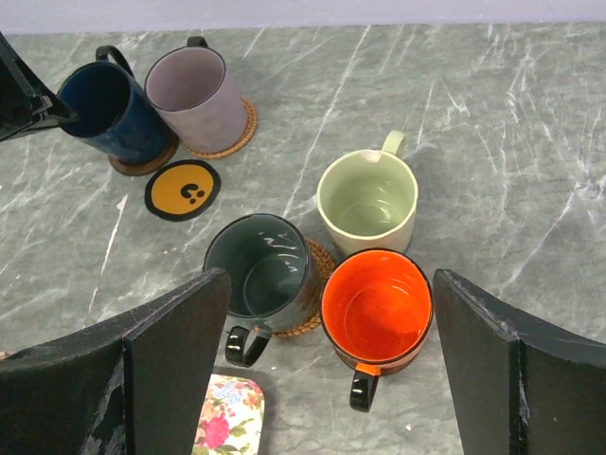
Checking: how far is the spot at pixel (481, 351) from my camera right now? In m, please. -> Around 0.092 m
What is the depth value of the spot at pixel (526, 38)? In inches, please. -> Around 19.6 in
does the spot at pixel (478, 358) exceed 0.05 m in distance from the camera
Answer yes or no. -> Yes
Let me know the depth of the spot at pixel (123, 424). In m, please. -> Around 0.085 m
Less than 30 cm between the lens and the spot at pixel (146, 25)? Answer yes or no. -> No
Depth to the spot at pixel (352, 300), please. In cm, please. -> Around 38.9 cm
